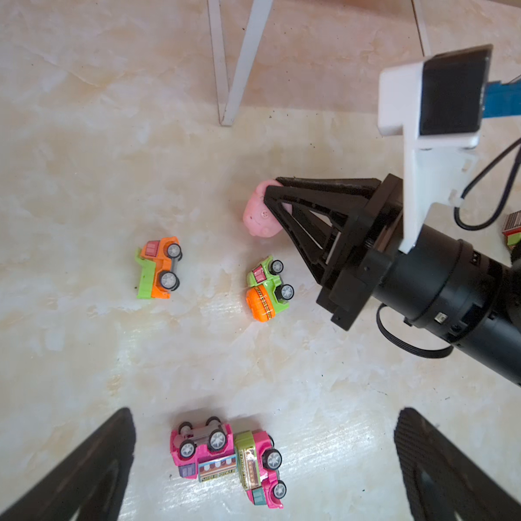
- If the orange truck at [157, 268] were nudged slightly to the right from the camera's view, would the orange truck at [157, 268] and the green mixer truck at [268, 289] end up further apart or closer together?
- closer together
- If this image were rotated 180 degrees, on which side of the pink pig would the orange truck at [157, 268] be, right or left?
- right
